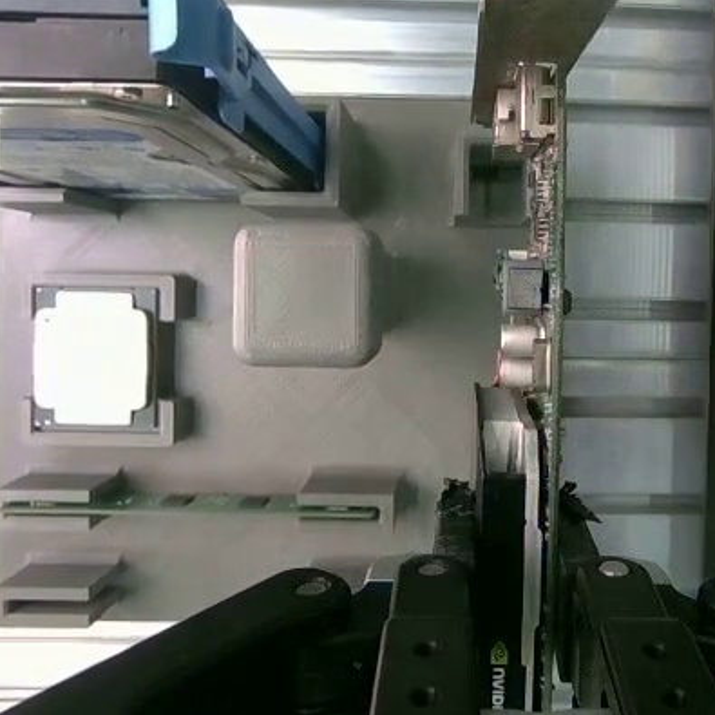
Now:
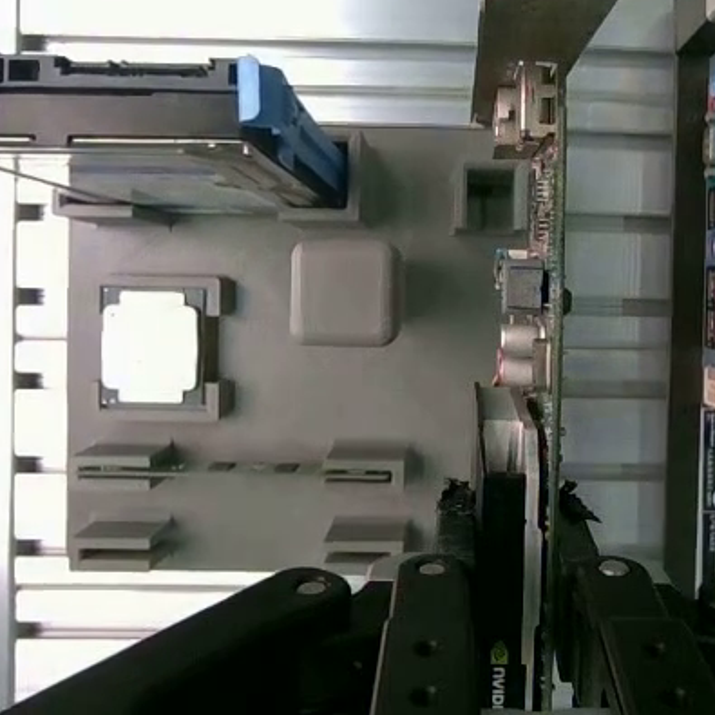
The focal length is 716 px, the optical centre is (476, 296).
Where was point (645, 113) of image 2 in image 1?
[678, 82]
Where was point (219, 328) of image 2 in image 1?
[176, 335]
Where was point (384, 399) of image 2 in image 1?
[371, 419]
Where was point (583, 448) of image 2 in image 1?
[603, 474]
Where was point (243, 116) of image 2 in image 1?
[155, 46]
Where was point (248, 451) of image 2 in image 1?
[211, 481]
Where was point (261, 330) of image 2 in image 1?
[224, 337]
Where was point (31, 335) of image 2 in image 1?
out of view
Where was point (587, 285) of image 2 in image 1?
[607, 284]
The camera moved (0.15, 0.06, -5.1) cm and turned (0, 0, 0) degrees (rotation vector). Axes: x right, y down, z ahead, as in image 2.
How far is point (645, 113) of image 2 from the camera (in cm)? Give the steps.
In image 1: (678, 82)
Lens distortion: small
Corrected for the turn = (678, 82) rotated by (0, 0, 0) degrees = (678, 82)
Parallax in x = 678 - 645 = 33 px
Pixels from centre = 678 - 476 = 202 px
Depth = (focal length * move right - pixels from centre * move ahead) / parallax = (716 * 0.15 - 202 * (-5.1)) / 33 = (107.4 - (-1030.2)) / 33 = 1137.6 / 33 = 34.5 cm
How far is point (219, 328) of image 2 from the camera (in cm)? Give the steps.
In image 1: (176, 335)
Lens distortion: small
Corrected for the turn = (176, 335) rotated by (0, 0, 0) degrees = (176, 335)
Parallax in x = 176 - 219 = -43 px
Pixels from centre = 176 - 476 = -300 px
Depth = (focal length * move right - pixels from centre * move ahead) / parallax = (716 * 0.15 - (-300) * (-5.1)) / (-43) = (107.4 - 1530) / (-43) = -1422.6 / (-43) = 33.1 cm
